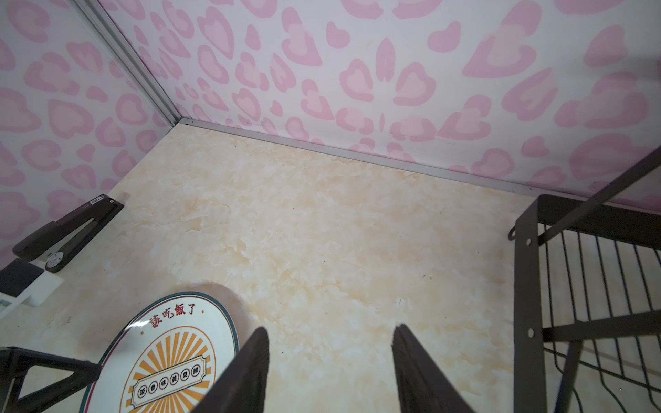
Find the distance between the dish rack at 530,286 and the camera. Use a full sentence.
The dish rack at 530,286 lies at roughly 23.8 centimeters from the camera.
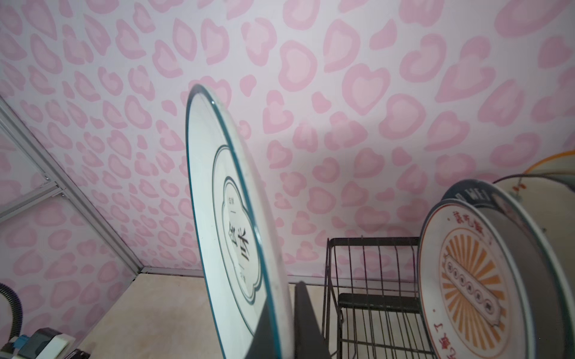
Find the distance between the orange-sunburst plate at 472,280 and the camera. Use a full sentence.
The orange-sunburst plate at 472,280 lies at roughly 20.2 centimeters from the camera.
